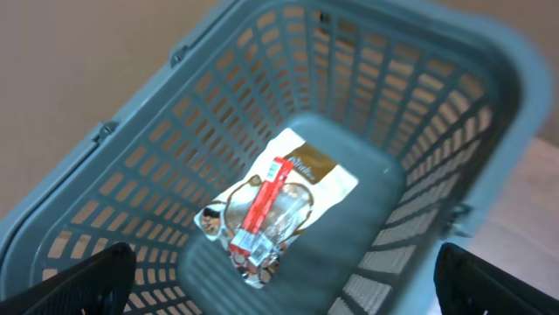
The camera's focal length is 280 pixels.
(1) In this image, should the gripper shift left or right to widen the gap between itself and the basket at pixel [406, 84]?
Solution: left
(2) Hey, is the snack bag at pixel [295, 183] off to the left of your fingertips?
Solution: nope
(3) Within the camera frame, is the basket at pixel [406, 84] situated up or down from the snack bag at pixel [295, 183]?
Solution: up
